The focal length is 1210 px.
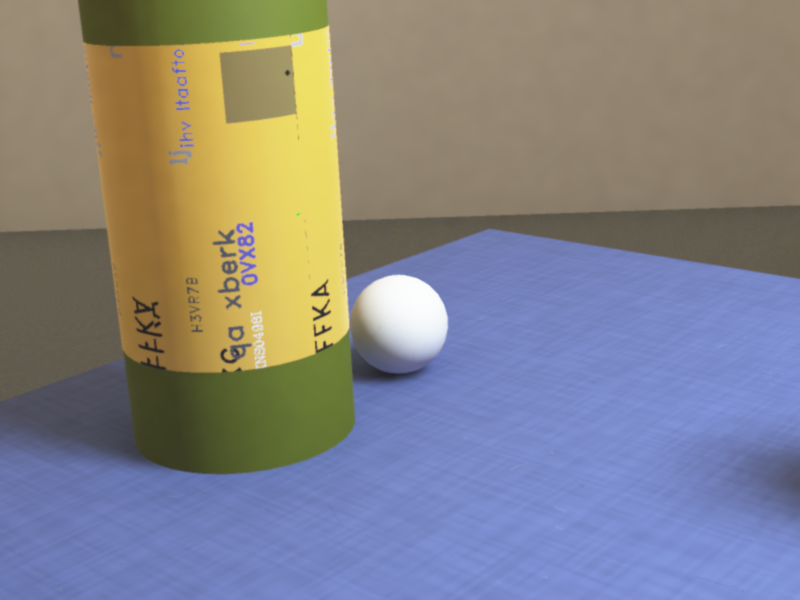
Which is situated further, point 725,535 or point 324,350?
point 324,350

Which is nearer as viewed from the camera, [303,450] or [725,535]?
[725,535]

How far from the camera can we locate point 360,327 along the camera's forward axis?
0.516 m

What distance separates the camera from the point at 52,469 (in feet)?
1.497

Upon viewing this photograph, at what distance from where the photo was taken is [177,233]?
1.371 ft

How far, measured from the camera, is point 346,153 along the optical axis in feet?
12.329

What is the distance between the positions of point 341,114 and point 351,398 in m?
3.307

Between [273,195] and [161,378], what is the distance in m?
0.080

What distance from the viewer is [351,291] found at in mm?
653

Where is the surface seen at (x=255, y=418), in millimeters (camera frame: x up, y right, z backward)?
(-43, -52, -439)

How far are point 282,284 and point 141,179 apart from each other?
0.199ft

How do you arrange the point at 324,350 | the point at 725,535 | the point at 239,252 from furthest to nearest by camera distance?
the point at 324,350 > the point at 239,252 > the point at 725,535

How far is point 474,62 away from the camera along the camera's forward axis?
11.958 ft

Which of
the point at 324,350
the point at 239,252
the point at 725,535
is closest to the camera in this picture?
the point at 725,535

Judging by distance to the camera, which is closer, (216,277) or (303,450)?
(216,277)

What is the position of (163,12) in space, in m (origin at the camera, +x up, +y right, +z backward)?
(0.094, -0.077, -0.395)

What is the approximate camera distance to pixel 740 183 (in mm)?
3699

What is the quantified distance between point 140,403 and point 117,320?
2.583m

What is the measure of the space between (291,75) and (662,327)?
0.243 m

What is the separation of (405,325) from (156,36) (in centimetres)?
16.9

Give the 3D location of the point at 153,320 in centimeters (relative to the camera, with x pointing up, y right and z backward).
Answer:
(-0.7, -8.8, -43.3)

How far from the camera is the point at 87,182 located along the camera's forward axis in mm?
3846

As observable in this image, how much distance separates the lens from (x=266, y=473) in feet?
1.454
